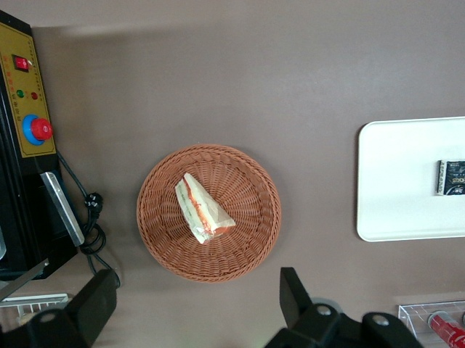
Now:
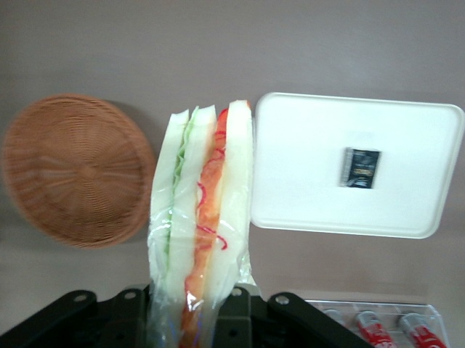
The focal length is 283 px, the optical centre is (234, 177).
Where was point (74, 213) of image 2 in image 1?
[196, 251]
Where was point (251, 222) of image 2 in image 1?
[358, 237]
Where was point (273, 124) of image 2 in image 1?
[372, 149]
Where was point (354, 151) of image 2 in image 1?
[448, 163]
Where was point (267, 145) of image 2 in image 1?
[368, 167]
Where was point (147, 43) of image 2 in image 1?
[257, 92]
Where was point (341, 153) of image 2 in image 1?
[435, 166]
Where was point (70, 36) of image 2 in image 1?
[189, 94]
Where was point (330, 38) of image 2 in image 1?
[416, 71]
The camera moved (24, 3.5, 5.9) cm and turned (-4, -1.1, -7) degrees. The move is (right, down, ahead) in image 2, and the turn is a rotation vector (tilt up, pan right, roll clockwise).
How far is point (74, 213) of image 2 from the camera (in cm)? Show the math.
In image 1: (196, 251)
Lens distortion: small
With the camera's turn undone = (196, 251) rotated by (4, 1.1, 7) degrees = (195, 225)
Parallax in x = 195 − 74 = 121 px
Pixels from centre = 195 − 234 = -39 px
Depth = (focal length × move right − pixels from centre × move ahead) ÷ parallax = (283 × 24 − (-39) × 5.9) ÷ 121 = (6792 − (-230.1)) ÷ 121 = 7022.1 ÷ 121 = 58.0 cm
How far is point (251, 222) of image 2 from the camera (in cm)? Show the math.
In image 1: (358, 237)
Lens distortion: small
With the camera's turn undone = (358, 237) rotated by (4, 1.1, 7) degrees = (356, 232)
Parallax in x = 356 − 251 = 105 px
Pixels from centre = 356 − 234 = 122 px
Depth = (focal length × move right − pixels from centre × move ahead) ÷ parallax = (283 × 24 − 122 × 5.9) ÷ 105 = (6792 − 719.8) ÷ 105 = 6072.2 ÷ 105 = 57.8 cm
